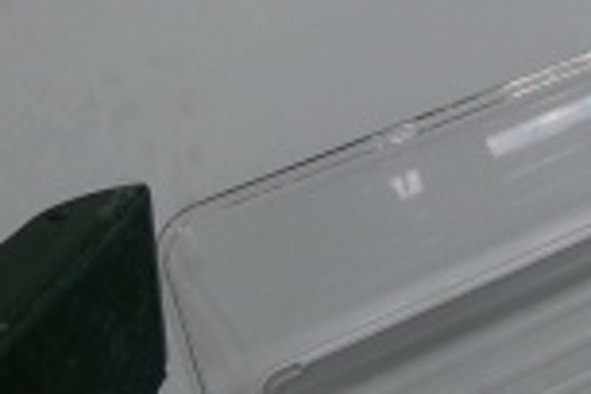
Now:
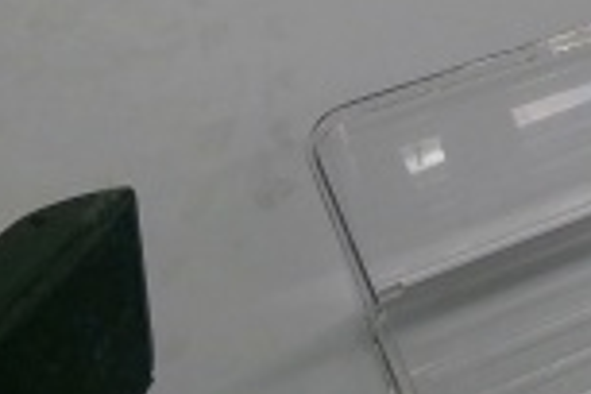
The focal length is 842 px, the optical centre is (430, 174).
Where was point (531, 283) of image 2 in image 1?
[432, 355]
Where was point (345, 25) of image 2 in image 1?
[257, 95]
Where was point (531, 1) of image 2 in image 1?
[441, 62]
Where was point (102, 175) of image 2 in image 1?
hidden
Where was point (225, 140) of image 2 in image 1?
hidden
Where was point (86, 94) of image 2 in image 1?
out of view
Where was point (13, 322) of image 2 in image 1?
on the gripper
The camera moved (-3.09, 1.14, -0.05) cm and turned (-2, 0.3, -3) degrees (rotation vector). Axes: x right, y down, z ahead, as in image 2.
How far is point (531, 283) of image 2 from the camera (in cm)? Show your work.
Same point in image 1: (432, 355)
Lens distortion: small
With the camera's turn undone = (432, 355) rotated by (2, -0.3, 3) degrees = (419, 324)
Disparity in x = 419 - 531 = -112 px
Pixels from centre = 419 - 430 = -11 px
Depth = (focal length · move right - pixels from centre · move ahead) / disparity = (842 · (-3.09) - (-11) · (-0.05)) / (-112) = (-2601.78 - 0.55) / (-112) = -2602.33 / (-112) = 23.2 cm
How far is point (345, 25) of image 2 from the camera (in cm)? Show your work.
Same point in image 1: (257, 95)
Lens distortion: small
With the camera's turn undone = (257, 95) rotated by (2, -0.3, 3) degrees = (257, 56)
Disparity in x = 257 - 345 = -88 px
Pixels from centre = 257 - 430 = -173 px
Depth = (focal length · move right - pixels from centre · move ahead) / disparity = (842 · (-3.09) - (-173) · (-0.05)) / (-88) = (-2601.78 - 8.65) / (-88) = -2610.43 / (-88) = 29.7 cm
